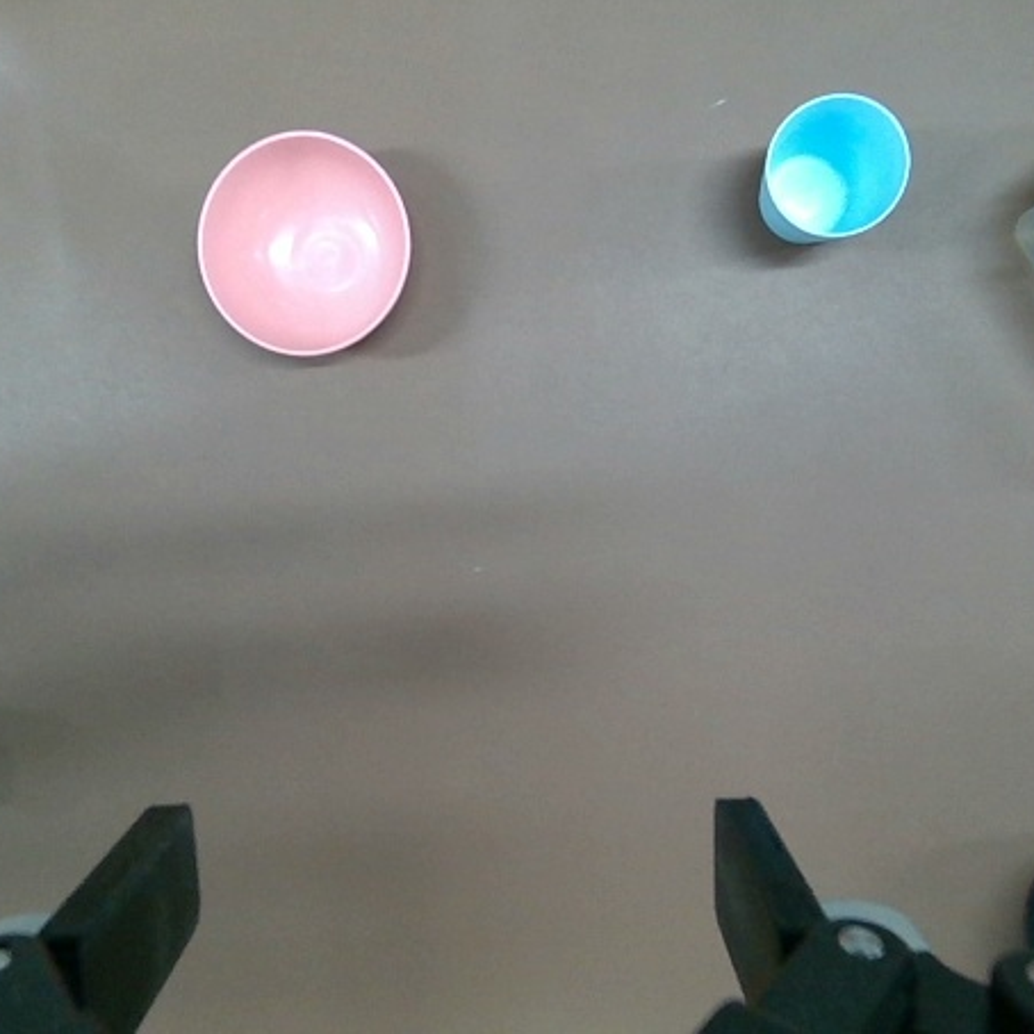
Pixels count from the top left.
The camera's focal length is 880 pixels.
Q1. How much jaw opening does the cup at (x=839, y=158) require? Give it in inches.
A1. 3.5 in

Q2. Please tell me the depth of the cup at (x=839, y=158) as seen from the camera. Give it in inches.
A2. 21.4 in

